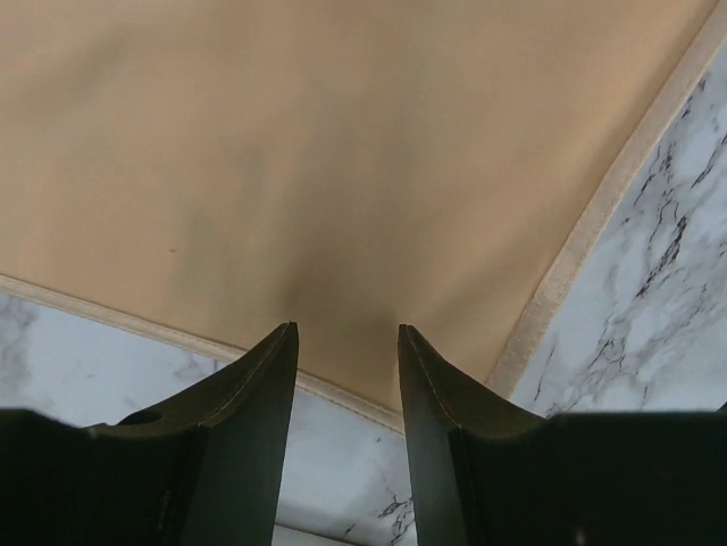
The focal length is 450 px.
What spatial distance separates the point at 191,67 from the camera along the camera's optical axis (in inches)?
4.74

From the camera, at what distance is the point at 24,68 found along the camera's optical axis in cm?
12.0

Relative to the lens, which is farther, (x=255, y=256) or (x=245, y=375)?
(x=255, y=256)

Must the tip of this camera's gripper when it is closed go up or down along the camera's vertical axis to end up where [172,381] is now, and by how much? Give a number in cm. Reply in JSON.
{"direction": "down", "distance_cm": 2.1}

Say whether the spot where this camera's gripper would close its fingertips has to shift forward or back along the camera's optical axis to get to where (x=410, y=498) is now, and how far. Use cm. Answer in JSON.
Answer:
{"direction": "forward", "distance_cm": 5.7}

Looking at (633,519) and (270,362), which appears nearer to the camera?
(633,519)

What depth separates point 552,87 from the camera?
12.4 centimetres

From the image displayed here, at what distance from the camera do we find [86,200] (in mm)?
138

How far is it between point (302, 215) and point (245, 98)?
37mm

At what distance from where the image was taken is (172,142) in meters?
0.13

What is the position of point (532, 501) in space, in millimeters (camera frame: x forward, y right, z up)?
(38, 14, -19)

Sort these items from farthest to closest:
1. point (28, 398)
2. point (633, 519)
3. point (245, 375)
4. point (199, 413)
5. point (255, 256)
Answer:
point (28, 398) → point (255, 256) → point (245, 375) → point (199, 413) → point (633, 519)

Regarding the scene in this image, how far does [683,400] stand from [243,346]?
17.7 cm

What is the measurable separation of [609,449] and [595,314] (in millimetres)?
144

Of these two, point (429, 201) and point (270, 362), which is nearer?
point (270, 362)

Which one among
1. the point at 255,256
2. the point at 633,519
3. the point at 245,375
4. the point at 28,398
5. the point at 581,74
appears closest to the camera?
the point at 633,519

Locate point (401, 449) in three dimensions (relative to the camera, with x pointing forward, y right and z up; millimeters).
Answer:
(190, 15, -73)

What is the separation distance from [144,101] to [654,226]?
0.16 m

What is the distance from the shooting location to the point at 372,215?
141mm

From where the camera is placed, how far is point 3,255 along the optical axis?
0.479 feet

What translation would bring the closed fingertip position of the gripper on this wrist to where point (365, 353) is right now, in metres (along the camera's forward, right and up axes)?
(0.017, 0.006, -0.009)

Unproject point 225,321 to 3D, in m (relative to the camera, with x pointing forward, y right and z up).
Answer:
(0.159, -0.050, -0.015)

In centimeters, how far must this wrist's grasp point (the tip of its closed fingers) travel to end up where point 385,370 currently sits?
2.9

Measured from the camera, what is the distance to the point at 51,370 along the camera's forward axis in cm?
16.9

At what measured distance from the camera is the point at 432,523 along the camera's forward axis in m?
0.08

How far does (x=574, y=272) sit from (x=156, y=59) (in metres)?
0.14

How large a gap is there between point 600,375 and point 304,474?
0.430 feet
